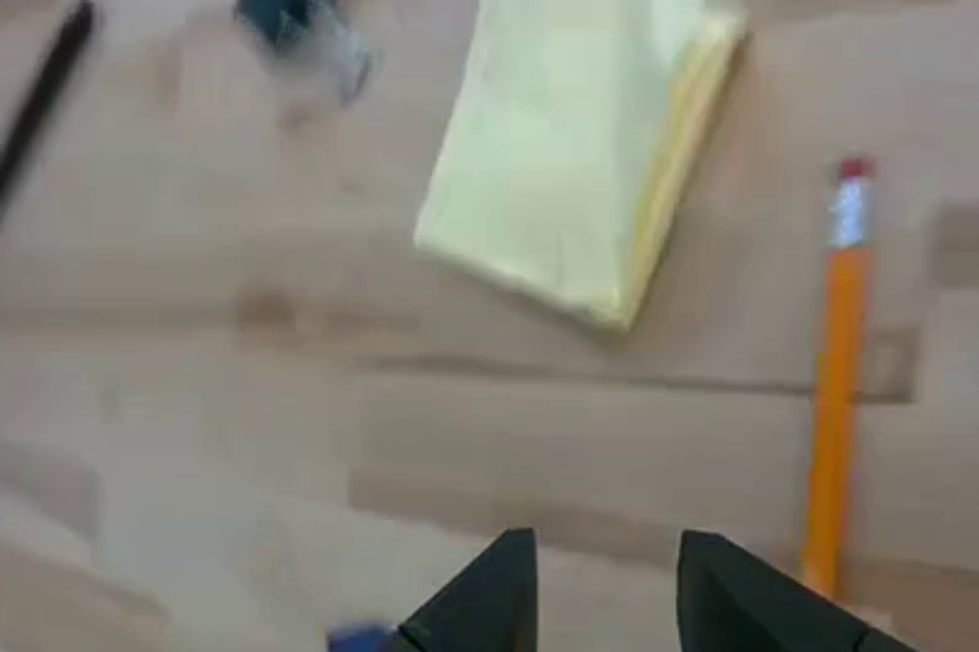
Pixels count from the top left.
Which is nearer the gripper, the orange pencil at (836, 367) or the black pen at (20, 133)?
The orange pencil
